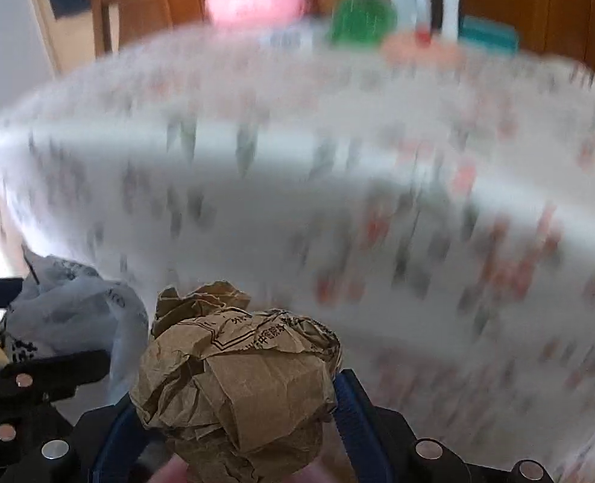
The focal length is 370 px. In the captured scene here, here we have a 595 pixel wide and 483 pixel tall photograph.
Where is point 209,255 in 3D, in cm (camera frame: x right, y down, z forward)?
(-6.1, 0.9, 25.4)

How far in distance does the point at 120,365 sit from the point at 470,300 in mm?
177

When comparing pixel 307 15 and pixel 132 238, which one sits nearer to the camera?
pixel 132 238

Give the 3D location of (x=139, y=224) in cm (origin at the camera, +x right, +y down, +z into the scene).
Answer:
(-11.9, -1.5, 26.4)

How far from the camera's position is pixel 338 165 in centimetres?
17.5

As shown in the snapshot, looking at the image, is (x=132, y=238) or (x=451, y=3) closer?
(x=132, y=238)

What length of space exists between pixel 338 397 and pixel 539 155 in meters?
0.19

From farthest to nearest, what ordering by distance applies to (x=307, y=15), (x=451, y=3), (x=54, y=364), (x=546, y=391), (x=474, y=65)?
1. (x=307, y=15)
2. (x=451, y=3)
3. (x=474, y=65)
4. (x=546, y=391)
5. (x=54, y=364)

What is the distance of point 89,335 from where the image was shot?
0.460ft

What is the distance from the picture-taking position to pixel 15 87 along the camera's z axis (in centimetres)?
144.7

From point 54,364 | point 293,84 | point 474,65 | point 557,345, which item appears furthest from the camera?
point 474,65

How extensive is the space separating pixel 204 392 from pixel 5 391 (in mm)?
85

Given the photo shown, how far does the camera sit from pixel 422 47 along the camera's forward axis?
34.8 cm

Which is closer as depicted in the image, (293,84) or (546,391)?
(546,391)

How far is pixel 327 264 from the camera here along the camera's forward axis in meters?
0.21

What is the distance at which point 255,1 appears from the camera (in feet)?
1.64

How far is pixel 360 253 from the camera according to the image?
19.7 cm

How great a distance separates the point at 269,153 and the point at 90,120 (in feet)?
0.55

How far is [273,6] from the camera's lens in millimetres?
499

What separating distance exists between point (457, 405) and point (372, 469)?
0.705 ft

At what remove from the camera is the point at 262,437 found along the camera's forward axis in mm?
81

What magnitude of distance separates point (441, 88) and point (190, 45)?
34.9 cm

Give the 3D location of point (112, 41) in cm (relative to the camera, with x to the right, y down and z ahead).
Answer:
(-55.1, -66.6, 95.5)
